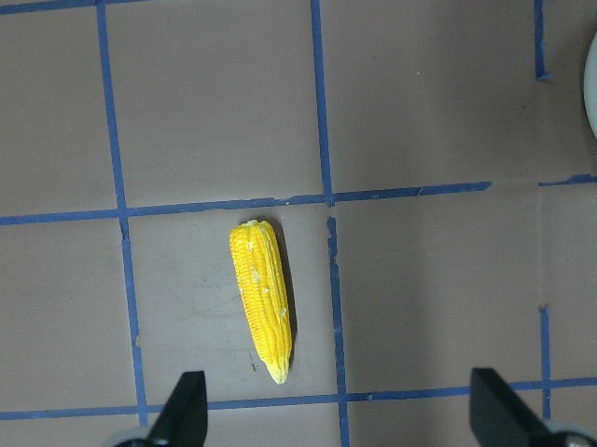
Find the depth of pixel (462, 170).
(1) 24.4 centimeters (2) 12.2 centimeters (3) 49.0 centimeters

3

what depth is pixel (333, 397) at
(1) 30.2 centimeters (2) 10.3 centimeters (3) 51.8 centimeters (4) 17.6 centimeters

3

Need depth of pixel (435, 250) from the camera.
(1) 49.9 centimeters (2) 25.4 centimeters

1

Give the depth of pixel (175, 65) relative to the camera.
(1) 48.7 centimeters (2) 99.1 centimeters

1

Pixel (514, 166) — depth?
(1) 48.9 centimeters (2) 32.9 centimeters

1

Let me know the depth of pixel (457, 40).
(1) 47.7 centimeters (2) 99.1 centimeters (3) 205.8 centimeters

1

